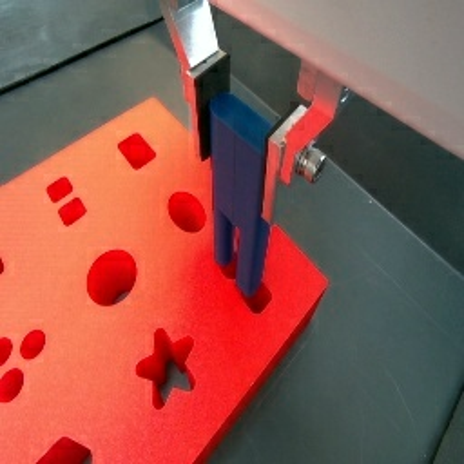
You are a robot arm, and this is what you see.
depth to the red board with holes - 0.182 m
